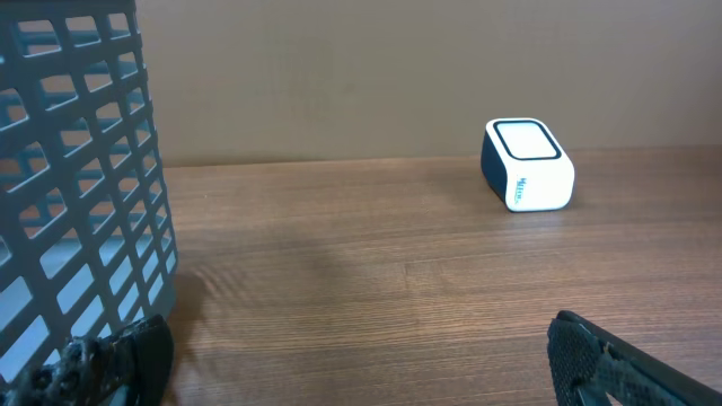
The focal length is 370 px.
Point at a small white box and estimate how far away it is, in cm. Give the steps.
Location: (527, 168)
Edges: (481, 165), (572, 165)
Span in the image = 572 - 481 = 91 px
Actual span ~ 12.1 cm
Depth = focal length * actual span / span in the image = 370 * 12.1 / 91 = 49.2 cm
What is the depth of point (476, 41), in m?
0.553
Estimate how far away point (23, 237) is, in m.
0.152
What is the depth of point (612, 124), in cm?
63.5
